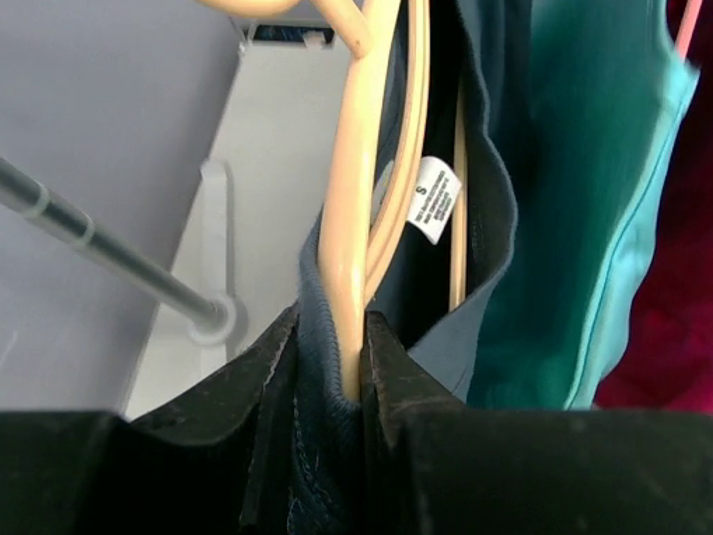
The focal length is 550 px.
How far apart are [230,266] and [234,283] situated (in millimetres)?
19

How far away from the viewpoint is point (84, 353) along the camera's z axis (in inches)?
21.39

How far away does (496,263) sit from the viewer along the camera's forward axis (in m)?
0.192

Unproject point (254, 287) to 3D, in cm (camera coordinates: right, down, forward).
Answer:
(-10.8, 2.1, 58.2)

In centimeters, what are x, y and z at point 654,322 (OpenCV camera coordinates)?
(14.3, 2.7, 26.3)

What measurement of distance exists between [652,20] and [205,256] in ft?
1.571

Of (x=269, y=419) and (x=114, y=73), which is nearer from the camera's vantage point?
(x=269, y=419)

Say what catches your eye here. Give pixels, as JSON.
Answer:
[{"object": "tan wooden hanger", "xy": [352, 198]}]

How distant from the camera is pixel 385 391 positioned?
0.291 feet

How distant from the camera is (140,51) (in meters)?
0.548

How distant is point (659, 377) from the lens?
25.8 cm

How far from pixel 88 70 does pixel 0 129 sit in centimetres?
10.8

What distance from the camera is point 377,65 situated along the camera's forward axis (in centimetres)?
13.4

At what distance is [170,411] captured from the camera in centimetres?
7.8

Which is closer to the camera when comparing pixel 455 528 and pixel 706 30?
pixel 455 528

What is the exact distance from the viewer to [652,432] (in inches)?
1.36

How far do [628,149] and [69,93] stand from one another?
0.450 meters

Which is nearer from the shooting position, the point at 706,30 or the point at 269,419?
the point at 269,419
